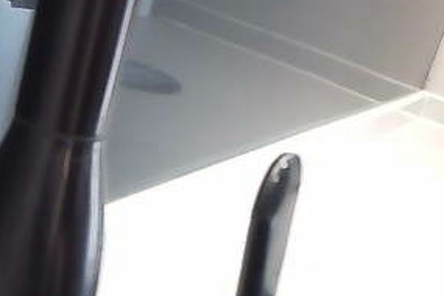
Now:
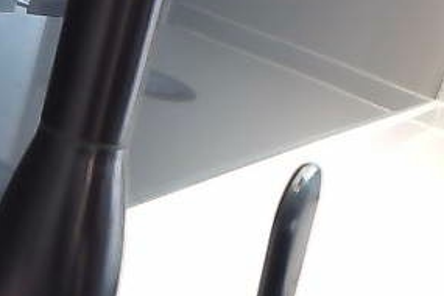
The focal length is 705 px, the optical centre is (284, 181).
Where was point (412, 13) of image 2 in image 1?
[398, 2]
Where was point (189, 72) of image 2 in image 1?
[172, 64]
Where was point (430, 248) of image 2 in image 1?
[418, 238]
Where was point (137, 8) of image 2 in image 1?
out of view
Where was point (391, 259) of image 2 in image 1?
[379, 249]
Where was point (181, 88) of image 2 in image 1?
[166, 80]
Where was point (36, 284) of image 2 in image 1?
[14, 280]
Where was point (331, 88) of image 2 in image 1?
[317, 78]
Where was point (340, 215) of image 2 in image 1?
[328, 206]
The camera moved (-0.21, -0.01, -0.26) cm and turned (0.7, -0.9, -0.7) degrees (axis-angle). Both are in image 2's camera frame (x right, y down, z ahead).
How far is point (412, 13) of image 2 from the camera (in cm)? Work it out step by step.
Match in image 1: (398, 2)
Lens distortion: small
Without the rotation = (398, 2) rotated by (-0.7, 0.9, 0.7) degrees = (411, 12)
Shift in x = 411 − 412 = -1 px, too small to triangulate
Estimated depth ≈ 90.6 cm
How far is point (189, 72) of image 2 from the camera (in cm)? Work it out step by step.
Match in image 1: (172, 64)
Lens distortion: small
Without the rotation = (172, 64) rotated by (-0.7, 0.9, 0.7) degrees = (185, 72)
Shift in x = 185 − 189 = -4 px, too small to triangulate
Estimated depth ≈ 43.2 cm
